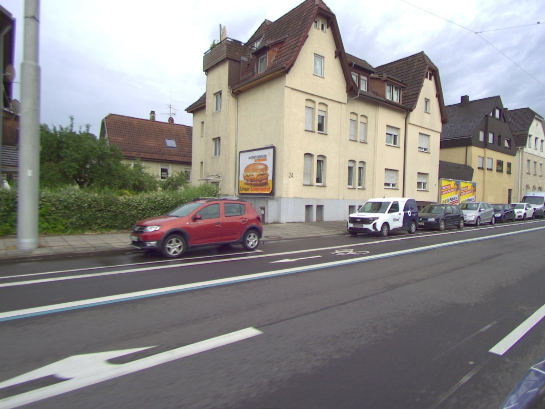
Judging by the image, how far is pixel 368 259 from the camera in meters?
9.20

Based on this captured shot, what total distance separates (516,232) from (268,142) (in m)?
13.9

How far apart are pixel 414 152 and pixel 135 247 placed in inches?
951

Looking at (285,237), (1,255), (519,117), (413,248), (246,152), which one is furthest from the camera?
(519,117)

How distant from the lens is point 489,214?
23135 millimetres

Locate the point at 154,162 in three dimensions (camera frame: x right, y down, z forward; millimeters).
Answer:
(-12174, -4150, 34719)

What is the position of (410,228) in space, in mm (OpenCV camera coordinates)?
(6669, 1096, 16439)

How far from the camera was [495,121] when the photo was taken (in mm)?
37119

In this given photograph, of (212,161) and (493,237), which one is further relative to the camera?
(212,161)

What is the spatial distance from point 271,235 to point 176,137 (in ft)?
88.0

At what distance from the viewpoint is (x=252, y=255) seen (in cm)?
978

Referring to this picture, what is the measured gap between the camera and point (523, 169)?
44.0 metres

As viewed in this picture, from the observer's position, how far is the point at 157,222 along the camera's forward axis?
8953 mm

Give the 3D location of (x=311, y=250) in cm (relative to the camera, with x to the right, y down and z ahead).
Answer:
(126, 142, 1094)

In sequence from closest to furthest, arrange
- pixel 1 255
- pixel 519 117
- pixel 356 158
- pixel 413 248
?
pixel 1 255
pixel 413 248
pixel 356 158
pixel 519 117

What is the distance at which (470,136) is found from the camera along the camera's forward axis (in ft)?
114

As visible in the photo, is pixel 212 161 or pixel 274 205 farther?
pixel 212 161

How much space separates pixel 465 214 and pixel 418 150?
731 cm

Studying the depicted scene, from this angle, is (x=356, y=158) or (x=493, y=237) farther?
(x=356, y=158)

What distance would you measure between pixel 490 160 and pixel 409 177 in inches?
648

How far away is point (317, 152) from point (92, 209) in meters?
12.9

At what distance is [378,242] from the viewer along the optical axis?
1285cm

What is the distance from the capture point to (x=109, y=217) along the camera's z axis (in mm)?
13227
